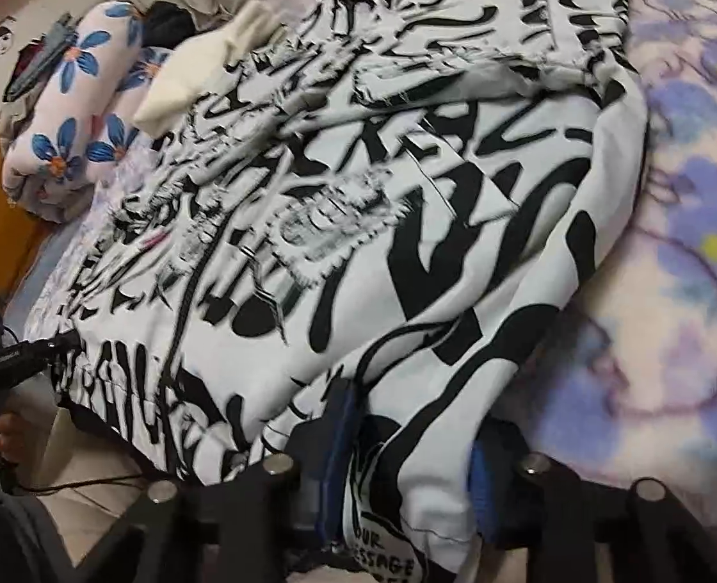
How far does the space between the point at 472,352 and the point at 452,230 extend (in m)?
0.05

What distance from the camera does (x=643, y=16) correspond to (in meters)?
0.20

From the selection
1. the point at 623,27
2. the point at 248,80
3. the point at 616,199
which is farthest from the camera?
the point at 248,80

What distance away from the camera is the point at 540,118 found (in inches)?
7.47

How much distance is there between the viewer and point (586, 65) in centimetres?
16.4

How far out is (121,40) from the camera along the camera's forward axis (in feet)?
2.77

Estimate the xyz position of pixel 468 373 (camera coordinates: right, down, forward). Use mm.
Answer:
(30, 23, 103)

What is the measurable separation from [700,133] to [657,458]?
0.508 ft

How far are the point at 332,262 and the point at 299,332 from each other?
33 millimetres

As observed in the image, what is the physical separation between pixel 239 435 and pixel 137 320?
0.15 m

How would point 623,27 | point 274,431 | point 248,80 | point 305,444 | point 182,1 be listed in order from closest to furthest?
point 305,444 < point 274,431 < point 623,27 < point 248,80 < point 182,1

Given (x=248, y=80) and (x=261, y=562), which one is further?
(x=248, y=80)

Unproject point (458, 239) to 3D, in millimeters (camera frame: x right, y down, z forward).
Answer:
(36, -19, 140)

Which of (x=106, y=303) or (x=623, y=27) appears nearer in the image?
(x=623, y=27)

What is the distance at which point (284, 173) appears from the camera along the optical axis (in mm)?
292

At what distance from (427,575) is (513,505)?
0.05 metres

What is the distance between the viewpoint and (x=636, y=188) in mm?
123

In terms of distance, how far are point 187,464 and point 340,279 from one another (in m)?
0.15

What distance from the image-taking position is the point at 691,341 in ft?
0.30

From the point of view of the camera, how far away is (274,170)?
320 mm

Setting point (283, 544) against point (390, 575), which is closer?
point (283, 544)

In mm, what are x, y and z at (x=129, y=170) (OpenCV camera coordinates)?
(-535, -271, 764)

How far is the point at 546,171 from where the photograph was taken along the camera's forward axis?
0.472ft
